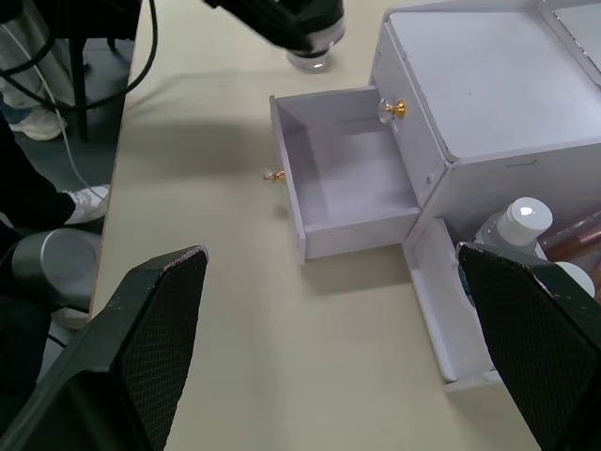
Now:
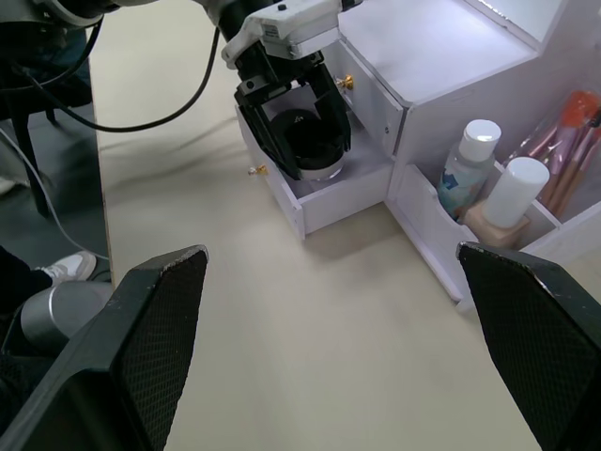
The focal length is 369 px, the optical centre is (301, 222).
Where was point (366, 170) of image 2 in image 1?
[389, 211]
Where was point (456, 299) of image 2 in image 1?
[449, 379]
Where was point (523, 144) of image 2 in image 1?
[578, 225]
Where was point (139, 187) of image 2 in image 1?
[152, 158]
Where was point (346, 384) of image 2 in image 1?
[301, 437]
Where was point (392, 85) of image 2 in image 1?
[442, 132]
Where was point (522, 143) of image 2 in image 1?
[577, 223]
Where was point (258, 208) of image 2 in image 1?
[266, 214]
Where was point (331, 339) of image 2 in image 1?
[300, 383]
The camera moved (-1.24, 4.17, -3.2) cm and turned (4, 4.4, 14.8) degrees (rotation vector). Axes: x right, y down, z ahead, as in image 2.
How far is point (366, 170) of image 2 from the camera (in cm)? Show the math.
Same point in image 1: (389, 211)
Lens distortion: small
Without the rotation = (389, 211) rotated by (-4, -4.4, -14.8) degrees = (357, 218)
Disparity in y = 218 - 170 = 48 px
Pixels from centre = 218 - 222 = -4 px
Depth = (focal length * move down - pixels from centre * move ahead) / disparity = (369 * 4.17 - (-4) * (-3.2)) / 48 = (1538.73 - 12.8) / 48 = 1525.93 / 48 = 31.8 cm
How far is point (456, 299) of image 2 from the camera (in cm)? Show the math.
Same point in image 1: (449, 379)
Lens distortion: small
Without the rotation = (449, 379) rotated by (-4, -4.4, -14.8) degrees = (459, 365)
Disparity in y = 365 - 299 = 66 px
Pixels from centre = 365 - 222 = 143 px
Depth = (focal length * move down - pixels from centre * move ahead) / disparity = (369 * 4.17 - 143 * (-3.2)) / 66 = (1538.73 - (-457.6)) / 66 = 1996.33 / 66 = 30.2 cm
